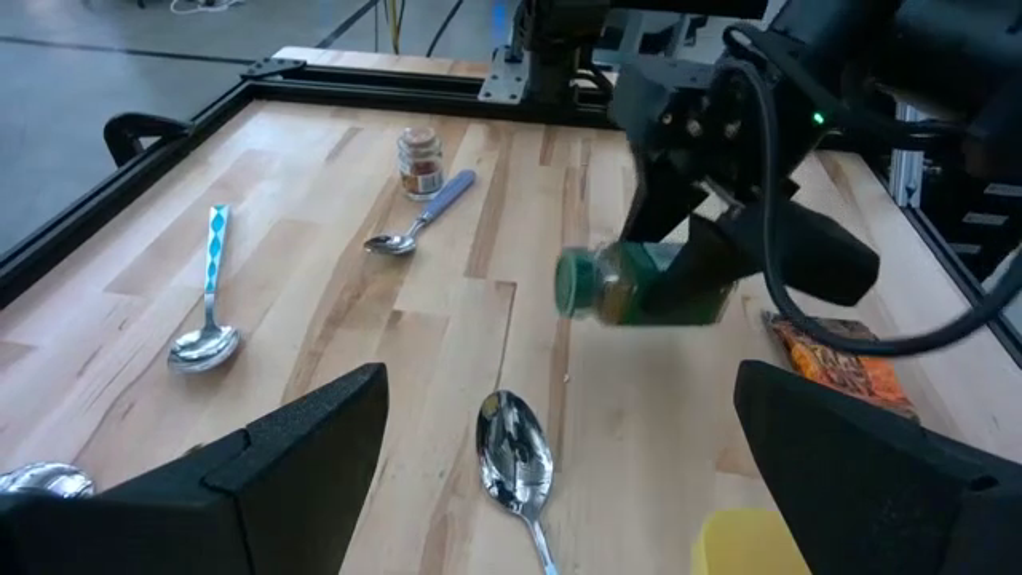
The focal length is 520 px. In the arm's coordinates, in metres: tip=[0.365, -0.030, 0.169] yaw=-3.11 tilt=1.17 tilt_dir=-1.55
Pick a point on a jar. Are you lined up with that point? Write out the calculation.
Jar: pixel (639, 291)
Going straight down, the gripper lands: below the picture
Offset right in the picture ≈ 0.067 m
Offset up in the picture ≈ 0.162 m
Picture right, in the arm's axes = (cos(yaw), sin(yaw)) = (cos(-3.11), sin(-3.11)) = (-1.000, -0.032)
Picture up, in the arm's axes = (-sin(yaw), cos(yaw)) = (0.032, -1.000)
Move = offset right × picture right + offset up × picture up = 0.067 × (-1.000, -0.032) + 0.162 × (0.032, -1.000) = (-0.062, -0.164) m
Target = tip + move = (0.365, -0.030) + (-0.062, -0.164) = (0.303, -0.194) m
Distance to move = √((-0.062)² + (-0.164)²) = 0.175 m
Lined up (within 0.02 m)? 0.175 ≥ 0.02, so no
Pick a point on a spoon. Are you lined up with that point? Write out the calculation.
Spoon: pixel (514, 456)
Going straight down, the gripper lands: below the picture
Offset right in the picture ≈ -0.006 m
Offset up in the picture ≈ 0.077 m
Picture right, in the arm's axes = (cos(yaw), sin(yaw)) = (cos(-3.11), sin(-3.11)) = (-1.000, -0.032)
Picture up, in the arm's axes = (-sin(yaw), cos(yaw)) = (0.032, -1.000)
Move = offset right × picture right + offset up × picture up = -0.006 × (-1.000, -0.032) + 0.077 × (0.032, -1.000) = (0.008, -0.077) m
Target = tip + move = (0.365, -0.030) + (0.008, -0.077) = (0.373, -0.107) m
Distance to move = √(0.008² + (-0.077)²) = 0.077 m
Lined up (within 0.02 m)? 0.077 ≥ 0.02, so no
